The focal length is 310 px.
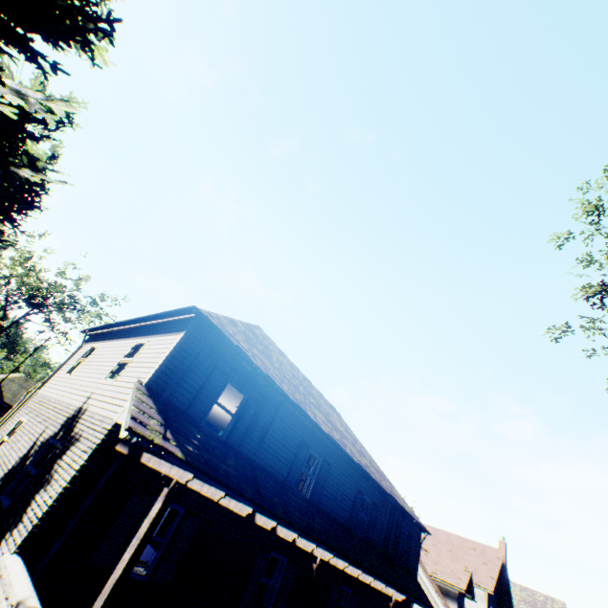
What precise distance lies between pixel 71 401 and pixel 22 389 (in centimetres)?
5593

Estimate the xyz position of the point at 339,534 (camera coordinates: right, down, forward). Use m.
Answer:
(1.39, 9.27, 12.20)

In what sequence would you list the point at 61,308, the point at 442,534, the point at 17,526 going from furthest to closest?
the point at 61,308 → the point at 442,534 → the point at 17,526

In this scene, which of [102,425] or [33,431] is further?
[33,431]

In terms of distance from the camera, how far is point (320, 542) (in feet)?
34.2

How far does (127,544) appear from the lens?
23.6 ft

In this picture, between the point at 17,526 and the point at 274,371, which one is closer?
the point at 17,526

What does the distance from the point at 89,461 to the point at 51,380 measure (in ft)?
30.7

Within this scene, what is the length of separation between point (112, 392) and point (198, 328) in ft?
9.65

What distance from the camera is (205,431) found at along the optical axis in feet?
29.2

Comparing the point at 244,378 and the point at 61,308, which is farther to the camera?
the point at 61,308

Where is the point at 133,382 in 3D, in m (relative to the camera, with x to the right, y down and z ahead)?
(-4.70, 2.19, 8.40)

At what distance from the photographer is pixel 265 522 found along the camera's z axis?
6370 mm

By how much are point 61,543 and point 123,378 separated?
3.85 metres

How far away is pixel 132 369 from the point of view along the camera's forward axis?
9159mm

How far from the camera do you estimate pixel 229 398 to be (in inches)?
555

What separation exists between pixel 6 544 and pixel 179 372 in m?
4.53

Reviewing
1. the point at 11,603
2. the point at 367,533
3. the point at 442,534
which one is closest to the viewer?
the point at 11,603

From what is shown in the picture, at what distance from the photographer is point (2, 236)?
39.6 feet

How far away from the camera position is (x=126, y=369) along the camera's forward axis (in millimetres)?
9423

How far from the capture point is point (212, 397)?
30.5ft

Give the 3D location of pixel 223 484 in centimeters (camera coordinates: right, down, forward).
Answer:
(-210, 470, 792)

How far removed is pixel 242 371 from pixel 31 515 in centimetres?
578
